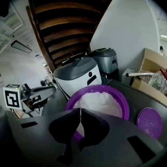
(1) Which object, the spot at (x=105, y=105) or the spot at (x=73, y=40), has more distance to the camera?
Solution: spot at (x=73, y=40)
(2) Which object, the spot at (x=91, y=42) or the spot at (x=91, y=82), has more distance to the camera?
Solution: spot at (x=91, y=42)
(3) Which object, the spot at (x=124, y=72) or the spot at (x=102, y=102), has more distance to the camera?
Solution: spot at (x=124, y=72)
(4) How far from the camera would you say the spot at (x=68, y=53) is? (in millimetres) No need to be exact. Just the number.
Solution: 1272
(5) Distance between the spot at (x=91, y=82) and the spot at (x=102, y=102) please
(in millimetres) No need to be exact. Just the number.
Solution: 372
(6) Next, the distance between the spot at (x=68, y=53) and the spot at (x=105, y=105). (in millimetres) No need to be exact. Just the number.
Solution: 1570
